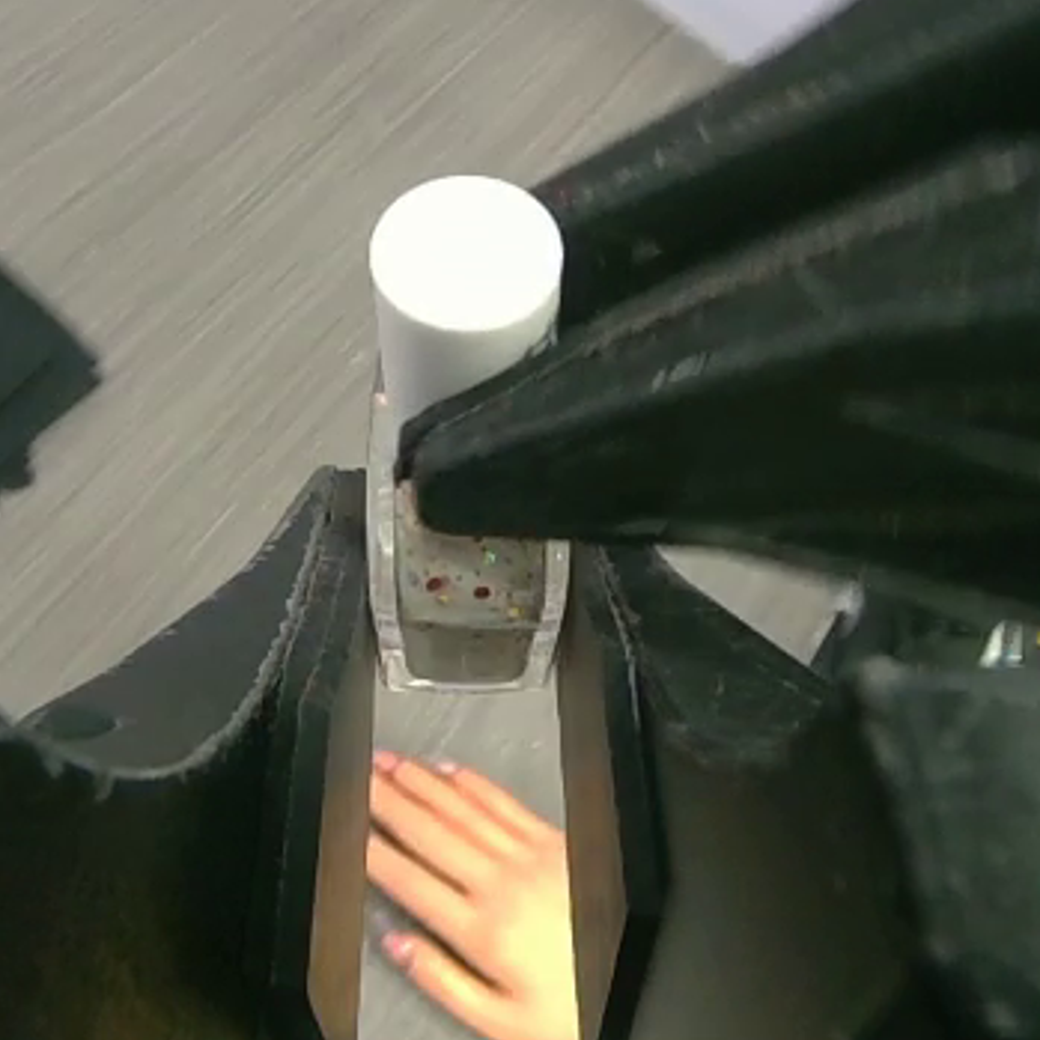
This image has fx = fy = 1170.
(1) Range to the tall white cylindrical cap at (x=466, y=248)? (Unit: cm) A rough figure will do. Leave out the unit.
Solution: 10
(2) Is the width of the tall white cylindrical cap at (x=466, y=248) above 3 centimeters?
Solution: no
